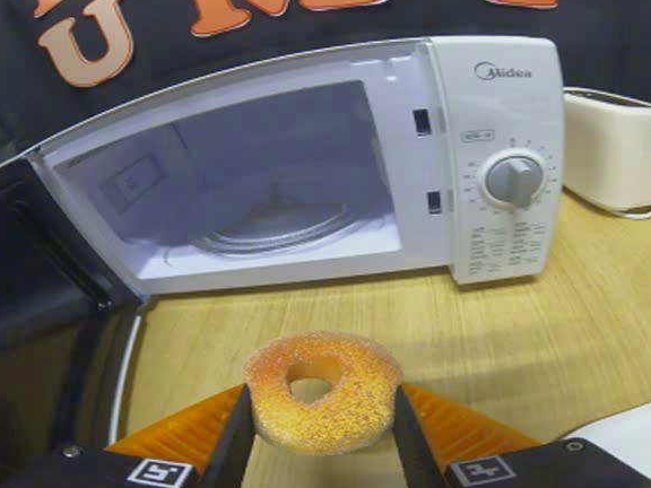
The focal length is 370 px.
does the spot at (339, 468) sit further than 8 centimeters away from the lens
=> Yep
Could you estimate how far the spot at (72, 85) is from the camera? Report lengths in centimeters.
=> It's roughly 67.2 centimeters from the lens.
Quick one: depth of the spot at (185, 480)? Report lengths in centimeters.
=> Maybe 6.4 centimeters.
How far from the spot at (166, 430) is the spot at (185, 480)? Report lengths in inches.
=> Estimated: 1.4 inches.
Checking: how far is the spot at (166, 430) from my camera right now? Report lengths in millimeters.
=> About 95 millimeters from the camera.
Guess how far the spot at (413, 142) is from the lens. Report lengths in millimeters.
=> Maybe 219 millimeters.
